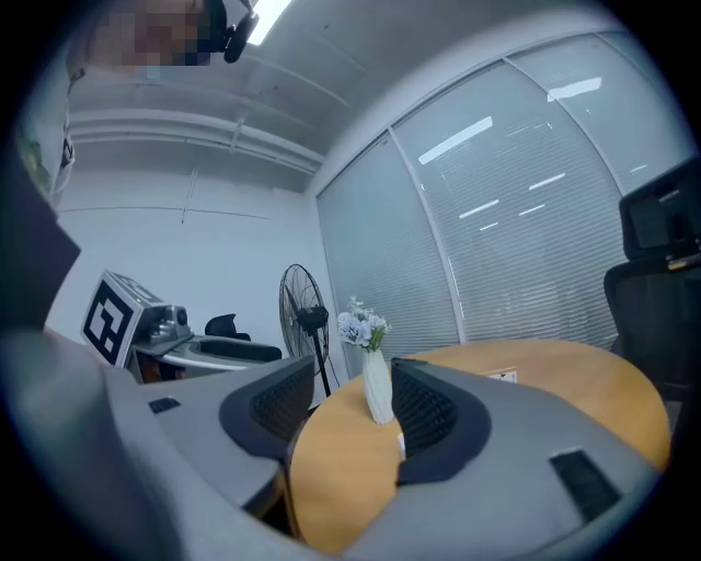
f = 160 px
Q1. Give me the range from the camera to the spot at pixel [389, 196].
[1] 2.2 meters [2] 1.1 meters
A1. 2

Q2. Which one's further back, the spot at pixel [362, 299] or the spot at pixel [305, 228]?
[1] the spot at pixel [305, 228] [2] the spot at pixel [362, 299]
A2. 1

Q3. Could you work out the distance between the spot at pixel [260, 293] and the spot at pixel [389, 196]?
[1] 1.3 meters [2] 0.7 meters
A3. 1

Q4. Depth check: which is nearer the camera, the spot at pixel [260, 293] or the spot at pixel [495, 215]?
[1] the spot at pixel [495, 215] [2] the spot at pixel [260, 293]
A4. 1

